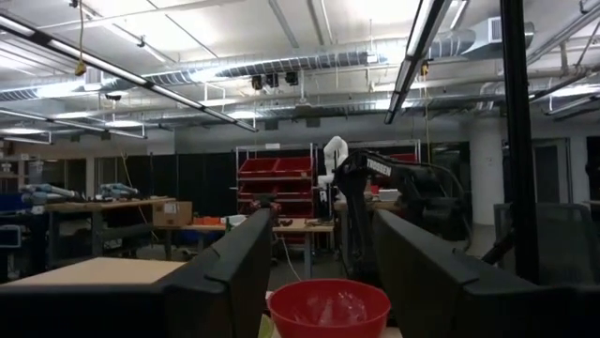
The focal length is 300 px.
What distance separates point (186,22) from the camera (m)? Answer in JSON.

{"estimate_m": 3.13}

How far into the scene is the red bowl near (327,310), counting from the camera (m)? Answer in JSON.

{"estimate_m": 0.69}

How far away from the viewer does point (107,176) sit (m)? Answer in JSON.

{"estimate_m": 4.95}

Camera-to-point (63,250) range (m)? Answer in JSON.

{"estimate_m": 3.32}

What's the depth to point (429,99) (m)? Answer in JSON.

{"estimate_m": 4.60}

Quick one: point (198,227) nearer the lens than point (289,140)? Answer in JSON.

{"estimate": true}

